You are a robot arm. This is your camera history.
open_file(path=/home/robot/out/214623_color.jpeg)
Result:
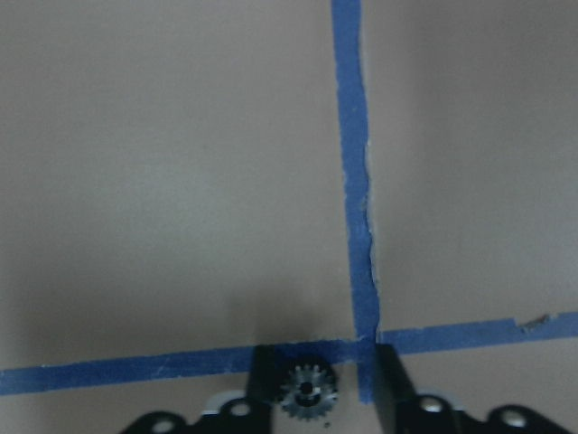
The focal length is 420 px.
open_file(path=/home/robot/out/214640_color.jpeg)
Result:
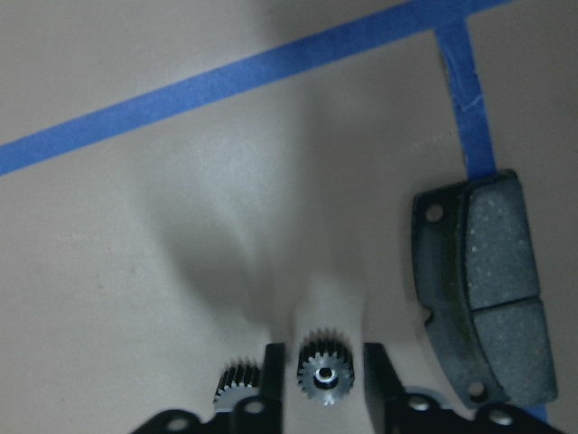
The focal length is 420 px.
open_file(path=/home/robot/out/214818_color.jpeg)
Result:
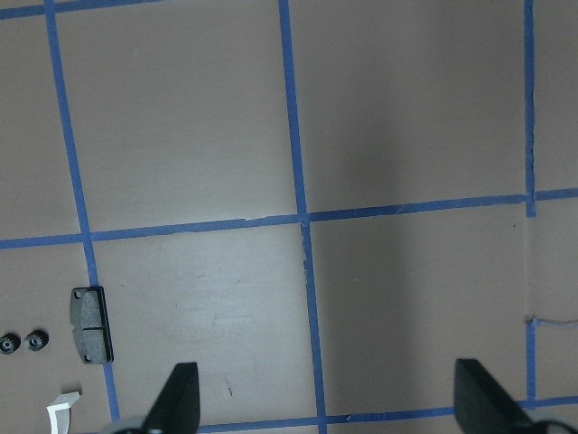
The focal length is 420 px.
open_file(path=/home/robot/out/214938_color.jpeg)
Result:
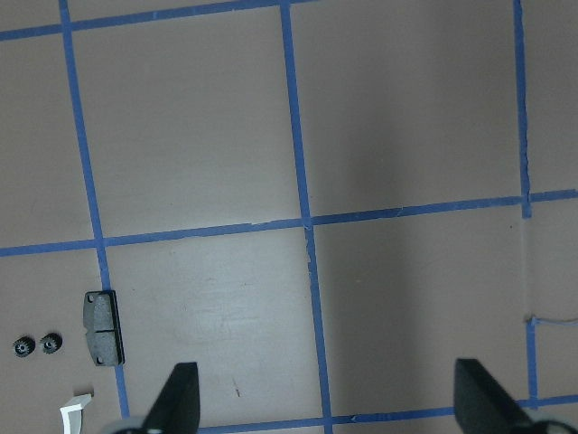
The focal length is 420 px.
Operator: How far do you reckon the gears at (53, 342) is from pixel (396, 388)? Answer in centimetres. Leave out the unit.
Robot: 40.3
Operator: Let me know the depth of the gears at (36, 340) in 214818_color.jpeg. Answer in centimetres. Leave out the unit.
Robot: 47.6
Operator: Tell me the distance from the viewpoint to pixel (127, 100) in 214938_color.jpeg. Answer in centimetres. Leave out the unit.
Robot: 46.1
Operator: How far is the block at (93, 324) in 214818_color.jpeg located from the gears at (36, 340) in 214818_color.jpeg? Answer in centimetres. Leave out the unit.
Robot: 7.6
